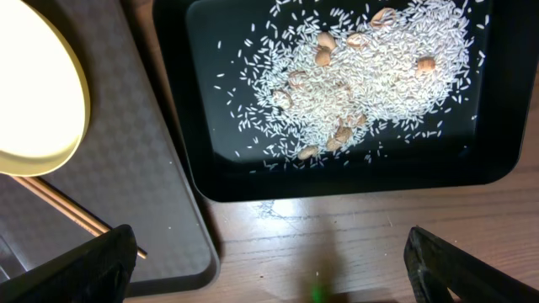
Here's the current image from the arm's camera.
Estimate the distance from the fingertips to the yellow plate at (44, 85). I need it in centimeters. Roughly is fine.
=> Approx. 30 cm.
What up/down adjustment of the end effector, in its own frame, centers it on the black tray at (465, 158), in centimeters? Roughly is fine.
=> Down by 4 cm.
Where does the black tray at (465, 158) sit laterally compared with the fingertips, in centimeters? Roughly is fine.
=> Right by 19 cm.
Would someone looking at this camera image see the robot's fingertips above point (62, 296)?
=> Yes.
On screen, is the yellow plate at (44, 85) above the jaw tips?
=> Yes.
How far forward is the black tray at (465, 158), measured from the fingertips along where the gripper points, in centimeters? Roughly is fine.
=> Approx. 16 cm.
